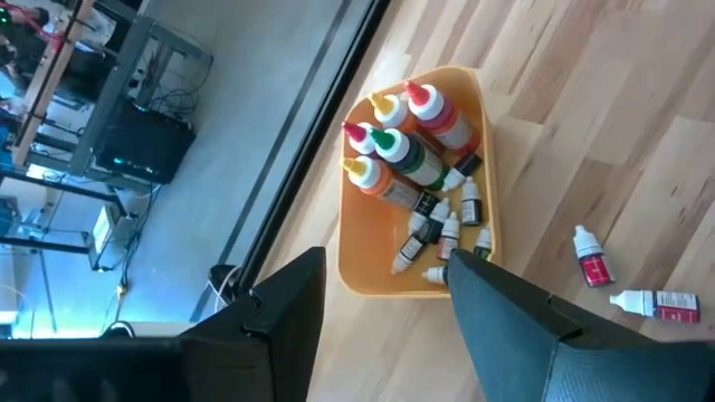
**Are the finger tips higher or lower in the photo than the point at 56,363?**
Higher.

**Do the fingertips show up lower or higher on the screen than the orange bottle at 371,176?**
Lower.

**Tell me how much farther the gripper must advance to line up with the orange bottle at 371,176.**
About 8.7 in.

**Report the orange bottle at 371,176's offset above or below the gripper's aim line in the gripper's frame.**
Down 1.3 in.

